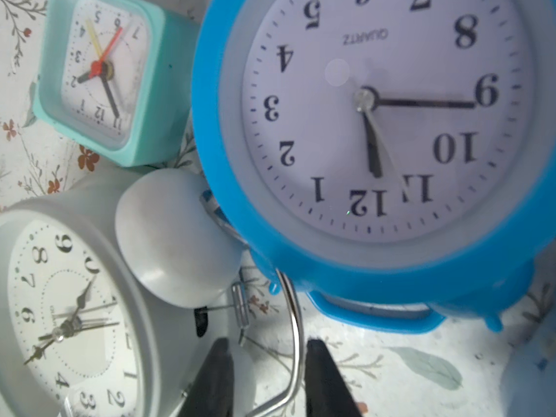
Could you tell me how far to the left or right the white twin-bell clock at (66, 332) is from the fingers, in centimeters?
Left by 8.6 centimeters
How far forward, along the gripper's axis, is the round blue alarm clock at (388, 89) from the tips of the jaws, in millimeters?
23 millimeters
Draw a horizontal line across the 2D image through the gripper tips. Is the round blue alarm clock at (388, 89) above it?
Yes
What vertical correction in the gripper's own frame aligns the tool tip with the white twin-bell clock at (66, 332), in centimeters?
Down by 2.9 centimeters
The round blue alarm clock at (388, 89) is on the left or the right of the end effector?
Right
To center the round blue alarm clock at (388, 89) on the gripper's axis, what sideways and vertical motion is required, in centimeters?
Right by 3.0 centimeters, then up by 6.8 centimeters
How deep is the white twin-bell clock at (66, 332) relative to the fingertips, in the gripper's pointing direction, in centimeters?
3.2 centimeters
